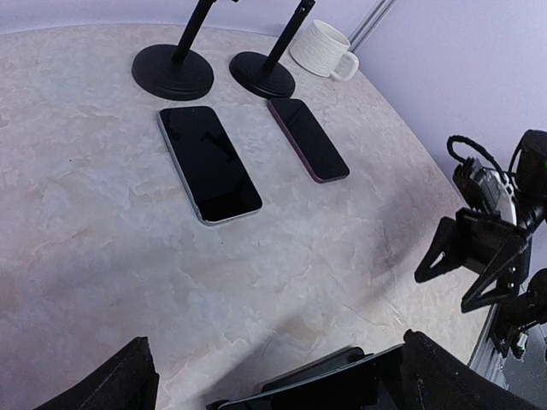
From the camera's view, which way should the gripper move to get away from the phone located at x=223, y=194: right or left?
Right
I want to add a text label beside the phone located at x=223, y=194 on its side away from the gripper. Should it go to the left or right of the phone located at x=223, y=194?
Left
